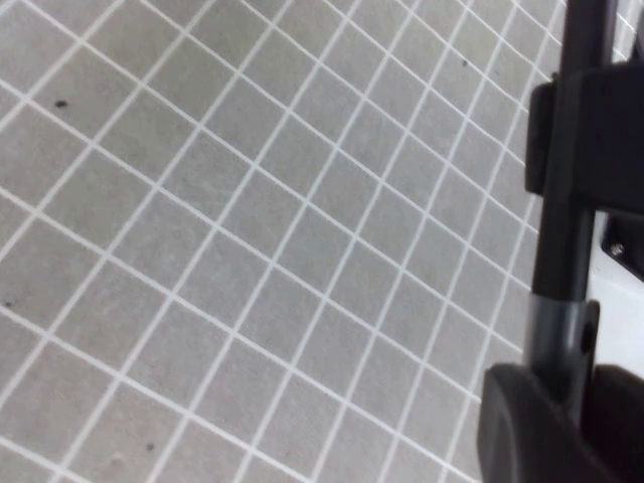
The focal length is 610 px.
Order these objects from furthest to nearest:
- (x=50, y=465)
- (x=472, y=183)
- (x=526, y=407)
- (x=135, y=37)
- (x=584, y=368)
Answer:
(x=472, y=183) > (x=135, y=37) > (x=50, y=465) > (x=584, y=368) > (x=526, y=407)

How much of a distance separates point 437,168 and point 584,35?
1.085ft

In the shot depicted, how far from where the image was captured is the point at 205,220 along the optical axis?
342mm

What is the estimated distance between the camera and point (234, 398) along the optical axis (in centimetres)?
32.0

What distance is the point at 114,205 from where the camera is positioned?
321mm

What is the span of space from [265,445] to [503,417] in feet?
0.82

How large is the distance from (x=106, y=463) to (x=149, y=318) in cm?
7.1

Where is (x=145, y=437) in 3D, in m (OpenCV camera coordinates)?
(-0.083, 0.088, 0.295)

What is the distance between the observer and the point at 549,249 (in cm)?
11.1

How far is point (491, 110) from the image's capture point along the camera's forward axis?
0.48m

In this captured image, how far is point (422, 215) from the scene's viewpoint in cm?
41.4

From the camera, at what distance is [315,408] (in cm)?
33.9

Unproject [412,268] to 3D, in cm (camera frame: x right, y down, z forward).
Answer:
(6.0, 0.8, 39.7)

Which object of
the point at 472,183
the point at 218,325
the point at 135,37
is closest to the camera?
the point at 218,325

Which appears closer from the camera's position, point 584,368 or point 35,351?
point 584,368

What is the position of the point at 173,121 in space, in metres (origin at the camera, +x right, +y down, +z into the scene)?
(-0.083, -0.077, 0.351)

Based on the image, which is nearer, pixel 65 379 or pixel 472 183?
pixel 65 379

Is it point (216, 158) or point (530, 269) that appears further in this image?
point (530, 269)

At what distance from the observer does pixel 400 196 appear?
41.1cm

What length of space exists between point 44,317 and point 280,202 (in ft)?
0.47

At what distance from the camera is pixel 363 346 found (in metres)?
0.36

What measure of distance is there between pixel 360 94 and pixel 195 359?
216 mm

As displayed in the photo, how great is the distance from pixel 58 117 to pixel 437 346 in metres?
0.26
